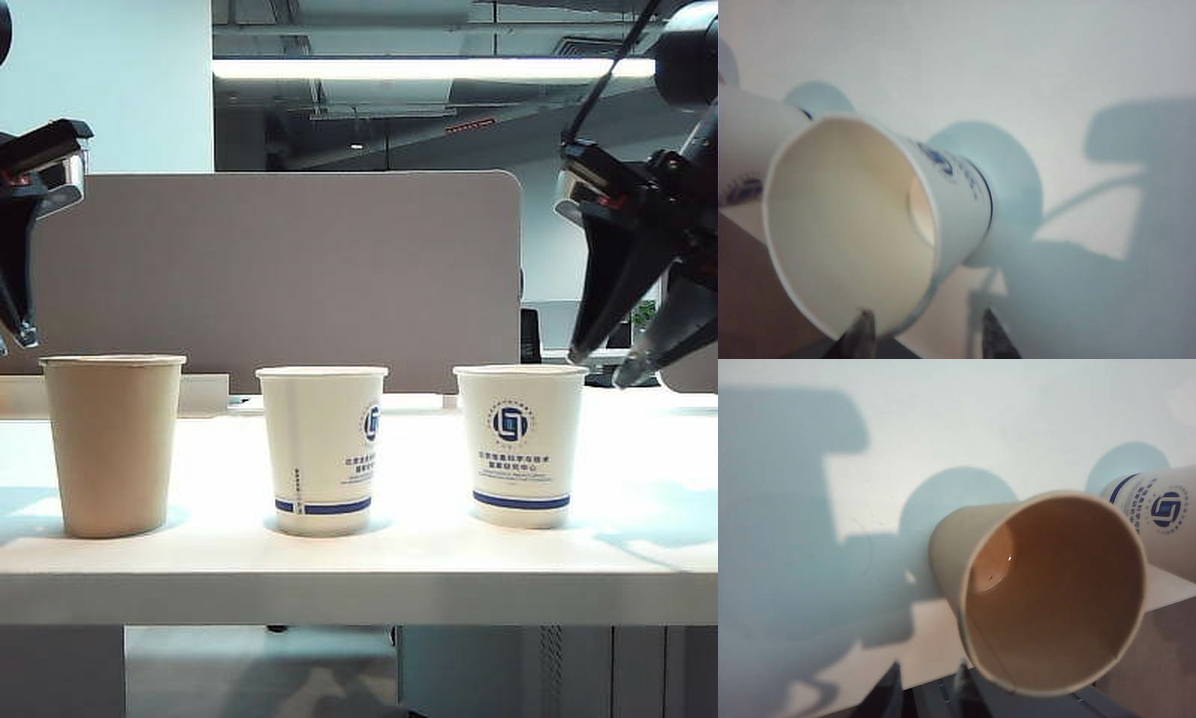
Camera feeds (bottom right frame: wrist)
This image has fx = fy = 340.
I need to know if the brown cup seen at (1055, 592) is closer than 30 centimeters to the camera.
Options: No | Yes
Yes
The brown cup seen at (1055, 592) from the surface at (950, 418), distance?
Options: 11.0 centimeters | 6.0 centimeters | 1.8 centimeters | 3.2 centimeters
11.0 centimeters
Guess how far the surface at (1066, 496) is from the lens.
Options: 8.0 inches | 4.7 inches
4.7 inches
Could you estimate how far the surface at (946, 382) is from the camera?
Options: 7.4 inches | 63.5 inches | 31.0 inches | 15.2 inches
7.4 inches
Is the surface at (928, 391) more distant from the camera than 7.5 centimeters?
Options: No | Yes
Yes
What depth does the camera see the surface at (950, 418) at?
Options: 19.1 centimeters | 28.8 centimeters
19.1 centimeters
